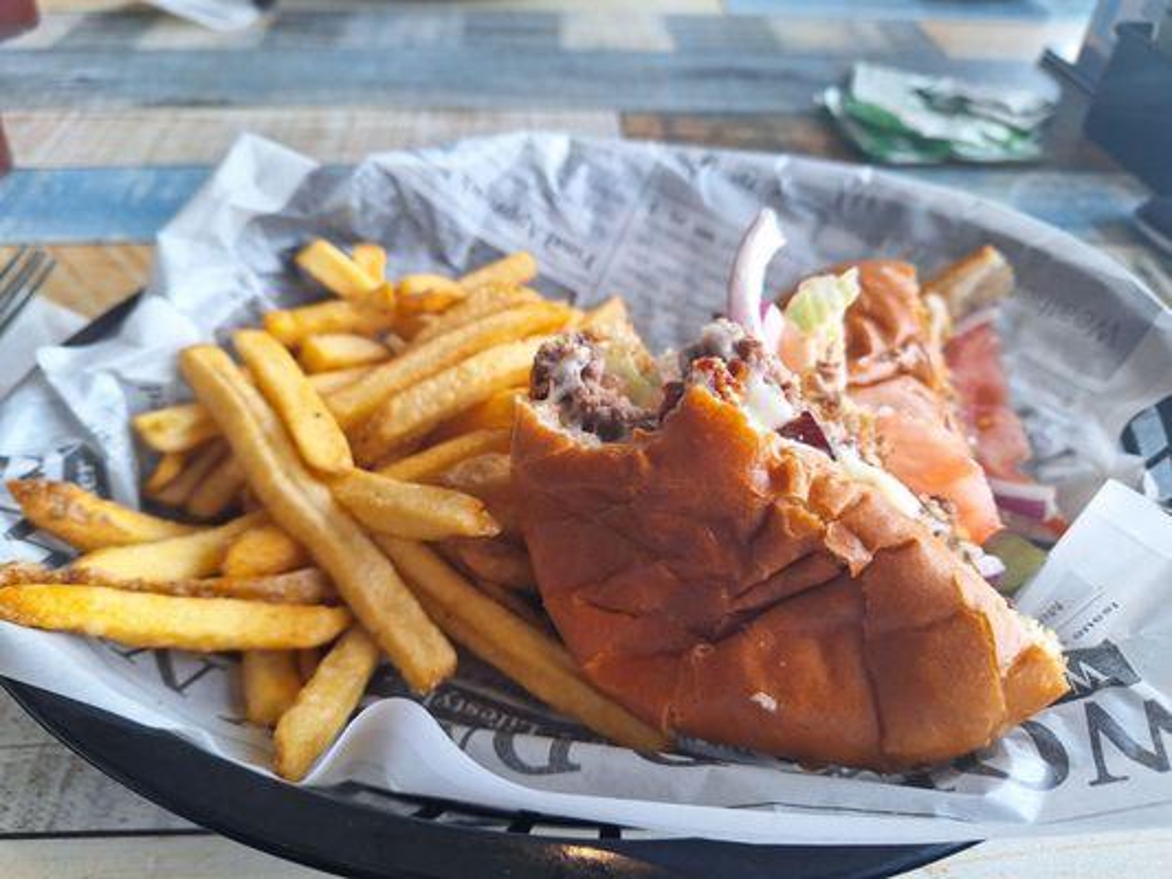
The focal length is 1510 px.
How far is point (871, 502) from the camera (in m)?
0.268
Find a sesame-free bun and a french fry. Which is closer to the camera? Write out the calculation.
Sesame-free bun: pixel (768, 596), depth ≈ 27.2 cm
French fry: pixel (317, 521), depth ≈ 29.9 cm
Depths: 27.2 < 29.9
Closer: sesame-free bun
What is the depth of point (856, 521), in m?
0.266
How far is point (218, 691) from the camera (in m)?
0.289
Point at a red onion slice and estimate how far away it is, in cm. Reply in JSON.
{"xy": [755, 275], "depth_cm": 31.4}
